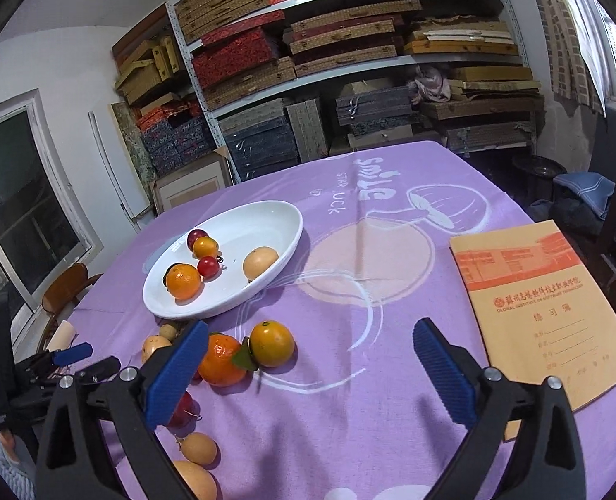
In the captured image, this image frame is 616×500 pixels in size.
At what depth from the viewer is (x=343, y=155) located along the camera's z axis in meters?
0.655

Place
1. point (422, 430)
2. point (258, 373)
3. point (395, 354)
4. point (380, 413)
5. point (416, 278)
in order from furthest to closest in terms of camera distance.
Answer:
point (416, 278) > point (258, 373) > point (395, 354) > point (380, 413) > point (422, 430)

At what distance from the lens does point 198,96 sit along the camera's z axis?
46.06 inches

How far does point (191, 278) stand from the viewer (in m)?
0.297

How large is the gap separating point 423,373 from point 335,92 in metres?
1.449

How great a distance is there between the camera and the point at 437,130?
3.732ft

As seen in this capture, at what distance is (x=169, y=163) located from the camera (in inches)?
59.08

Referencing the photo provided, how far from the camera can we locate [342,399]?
0.160m

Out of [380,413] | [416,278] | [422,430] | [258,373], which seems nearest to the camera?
[422,430]

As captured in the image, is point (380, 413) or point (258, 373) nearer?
point (380, 413)

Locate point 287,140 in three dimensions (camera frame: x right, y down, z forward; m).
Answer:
(-0.114, -0.607, 1.316)

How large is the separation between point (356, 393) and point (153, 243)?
0.622 metres

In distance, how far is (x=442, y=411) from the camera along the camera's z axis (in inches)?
4.99

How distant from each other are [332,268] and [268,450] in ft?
0.649

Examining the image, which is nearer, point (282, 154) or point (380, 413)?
point (380, 413)

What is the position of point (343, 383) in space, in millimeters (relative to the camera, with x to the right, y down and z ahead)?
(27, 100, 170)

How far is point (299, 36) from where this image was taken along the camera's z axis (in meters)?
0.958

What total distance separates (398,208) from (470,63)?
131.0 cm

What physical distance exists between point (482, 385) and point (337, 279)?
20.8 cm

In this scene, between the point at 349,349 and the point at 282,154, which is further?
the point at 282,154

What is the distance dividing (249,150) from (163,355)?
1.460m

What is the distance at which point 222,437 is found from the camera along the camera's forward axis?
15.2cm

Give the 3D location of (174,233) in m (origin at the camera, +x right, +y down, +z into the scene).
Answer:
(-0.336, -0.043, 0.578)
